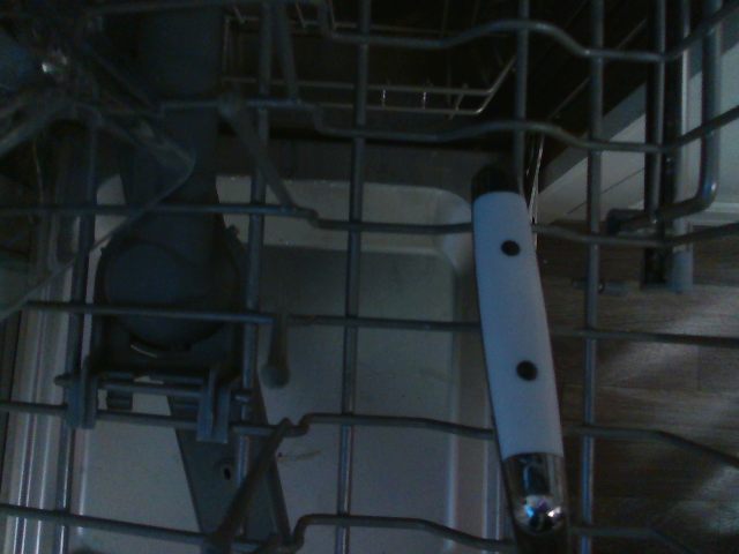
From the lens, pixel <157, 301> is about 226 millimeters away.
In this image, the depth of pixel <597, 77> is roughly 242 millimeters.
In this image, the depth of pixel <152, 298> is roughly 227 millimeters.
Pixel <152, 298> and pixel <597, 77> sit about 167 millimeters from each other.
